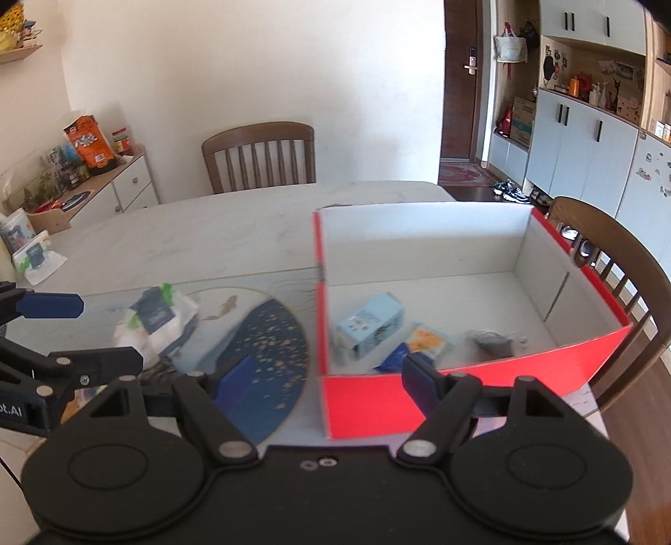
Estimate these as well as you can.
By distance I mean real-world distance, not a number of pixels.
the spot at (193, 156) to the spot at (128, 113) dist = 37.8 centimetres
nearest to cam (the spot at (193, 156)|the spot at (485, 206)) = The spot at (485, 206)
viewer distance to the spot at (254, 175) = 123.2 centimetres
